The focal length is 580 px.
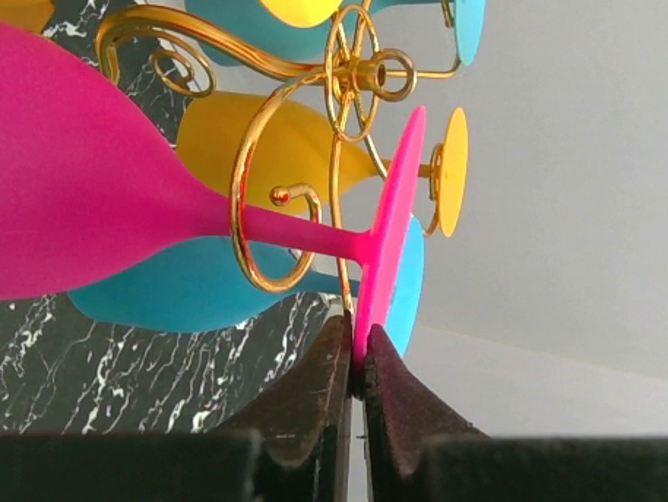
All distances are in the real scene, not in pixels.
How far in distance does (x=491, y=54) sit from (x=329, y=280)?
0.33 metres

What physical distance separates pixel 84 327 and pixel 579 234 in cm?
55.4

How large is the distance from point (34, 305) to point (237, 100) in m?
0.27

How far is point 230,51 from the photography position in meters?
0.25

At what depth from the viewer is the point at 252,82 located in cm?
63.5

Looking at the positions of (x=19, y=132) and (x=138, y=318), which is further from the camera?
(x=138, y=318)

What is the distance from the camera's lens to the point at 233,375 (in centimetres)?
78.8

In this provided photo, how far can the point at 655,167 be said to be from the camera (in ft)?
1.80

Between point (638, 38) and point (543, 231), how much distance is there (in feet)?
0.96

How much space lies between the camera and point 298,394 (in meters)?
0.09

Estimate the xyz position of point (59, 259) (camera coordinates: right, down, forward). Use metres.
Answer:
(-0.068, 0.002, 0.145)

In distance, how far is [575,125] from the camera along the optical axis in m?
0.55

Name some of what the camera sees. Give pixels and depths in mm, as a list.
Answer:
- gold scroll (241,179): 150 mm

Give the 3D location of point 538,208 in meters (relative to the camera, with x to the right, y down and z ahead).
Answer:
(0.243, -0.050, 0.665)

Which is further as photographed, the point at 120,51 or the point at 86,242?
the point at 120,51

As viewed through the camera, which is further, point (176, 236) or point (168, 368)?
point (168, 368)

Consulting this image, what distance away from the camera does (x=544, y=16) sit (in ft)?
1.52

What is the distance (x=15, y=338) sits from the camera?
0.48 meters
